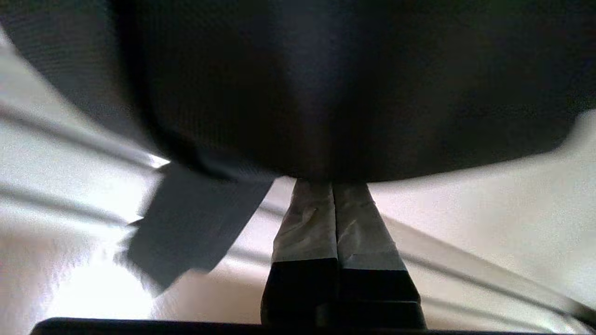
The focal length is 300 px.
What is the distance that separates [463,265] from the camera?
0.289 metres

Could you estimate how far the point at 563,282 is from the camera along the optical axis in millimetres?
367

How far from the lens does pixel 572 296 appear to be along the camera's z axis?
1.289 ft

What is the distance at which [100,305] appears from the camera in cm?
21.8

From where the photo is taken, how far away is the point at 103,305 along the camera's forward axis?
0.713ft
